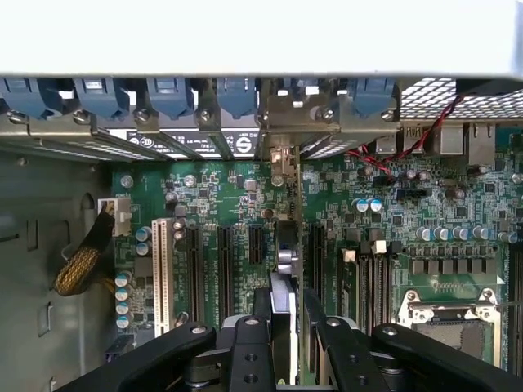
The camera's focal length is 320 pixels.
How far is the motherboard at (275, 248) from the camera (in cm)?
22.2
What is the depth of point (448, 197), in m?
0.220
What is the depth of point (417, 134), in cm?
20.2
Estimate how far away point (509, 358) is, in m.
0.228
